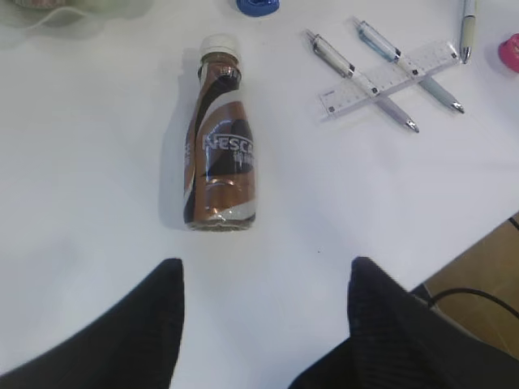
Looking at the image, does the bottle at <220, 184> sit to the right of the end effector? Return JSON.
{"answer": false}
depth from camera for the bottle at <220, 184>
In cm, please. Return JSON.
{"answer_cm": 29.9}
